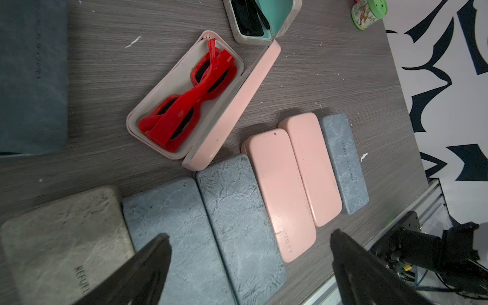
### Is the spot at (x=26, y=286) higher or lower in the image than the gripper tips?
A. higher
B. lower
B

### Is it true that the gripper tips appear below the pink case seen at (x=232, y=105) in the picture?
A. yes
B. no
A

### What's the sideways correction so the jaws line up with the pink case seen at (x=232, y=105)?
1.4 centimeters to the left

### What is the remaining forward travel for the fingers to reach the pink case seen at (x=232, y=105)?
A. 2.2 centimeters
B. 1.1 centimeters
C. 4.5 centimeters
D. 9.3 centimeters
D

